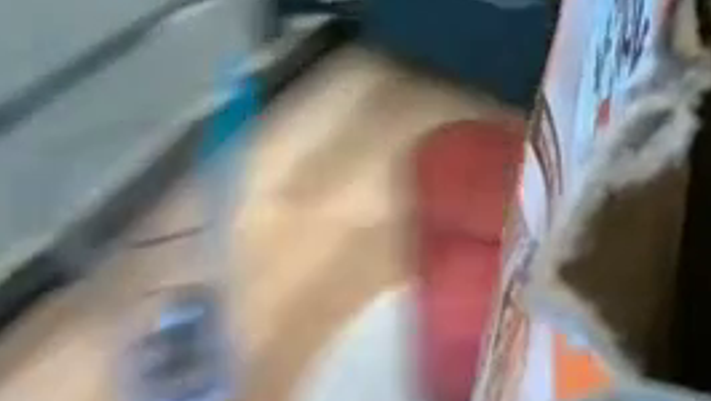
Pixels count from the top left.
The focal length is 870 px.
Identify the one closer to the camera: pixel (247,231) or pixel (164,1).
Pixel (247,231).

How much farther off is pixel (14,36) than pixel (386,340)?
About 177.9 centimeters.

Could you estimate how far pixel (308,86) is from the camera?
About 74.1 centimeters.

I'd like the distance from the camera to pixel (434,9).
About 70.0 centimeters.

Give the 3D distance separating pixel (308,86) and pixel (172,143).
About 13.5 centimeters.

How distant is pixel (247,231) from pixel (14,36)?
About 188.7 centimeters.

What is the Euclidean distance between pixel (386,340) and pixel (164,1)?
About 208.0 centimeters.

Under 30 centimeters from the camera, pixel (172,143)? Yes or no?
No.

